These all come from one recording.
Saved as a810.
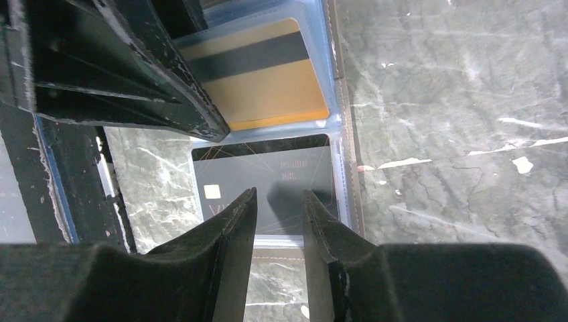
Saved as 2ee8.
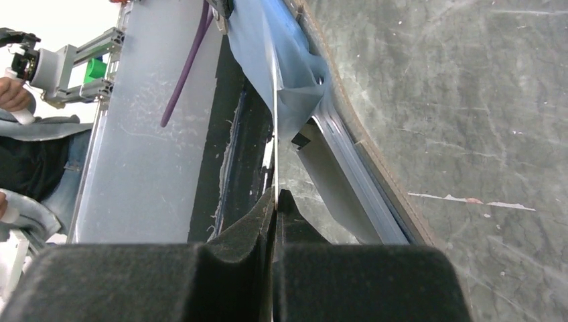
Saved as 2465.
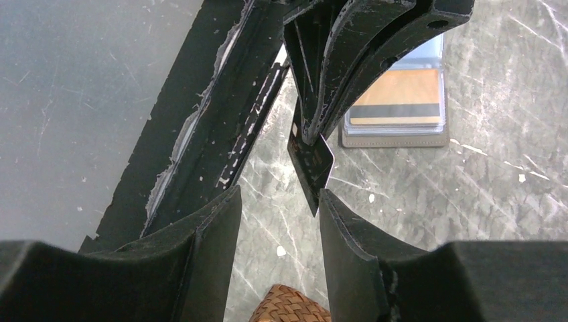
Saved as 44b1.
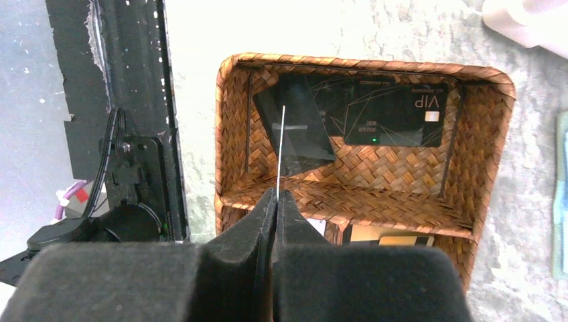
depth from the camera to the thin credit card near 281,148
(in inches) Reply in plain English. About 10.9 in from the camera.
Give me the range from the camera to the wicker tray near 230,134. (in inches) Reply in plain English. Depth: 9.2 in.
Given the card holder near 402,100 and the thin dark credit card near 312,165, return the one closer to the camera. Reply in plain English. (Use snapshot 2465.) The thin dark credit card is in front.
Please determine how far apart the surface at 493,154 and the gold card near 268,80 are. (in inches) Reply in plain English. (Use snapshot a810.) approx 4.3 in
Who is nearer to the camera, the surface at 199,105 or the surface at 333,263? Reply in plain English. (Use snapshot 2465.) Looks like the surface at 333,263.
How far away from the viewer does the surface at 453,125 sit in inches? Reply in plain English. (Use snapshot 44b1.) Its depth is about 9.9 in.
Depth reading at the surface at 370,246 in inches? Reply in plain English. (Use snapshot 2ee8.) It's 1.3 in away.
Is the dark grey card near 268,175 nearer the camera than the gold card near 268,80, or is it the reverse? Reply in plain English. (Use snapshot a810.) Closer: the gold card
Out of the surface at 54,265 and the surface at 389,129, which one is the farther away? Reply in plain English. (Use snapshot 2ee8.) The more distant is the surface at 389,129.
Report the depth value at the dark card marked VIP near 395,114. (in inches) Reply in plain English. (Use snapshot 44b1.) That's 10.1 in.
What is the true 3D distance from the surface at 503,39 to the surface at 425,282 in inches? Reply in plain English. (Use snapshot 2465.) They're about 13.7 in apart.
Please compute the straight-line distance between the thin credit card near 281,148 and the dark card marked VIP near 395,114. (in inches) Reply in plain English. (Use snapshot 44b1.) approx 4.2 in
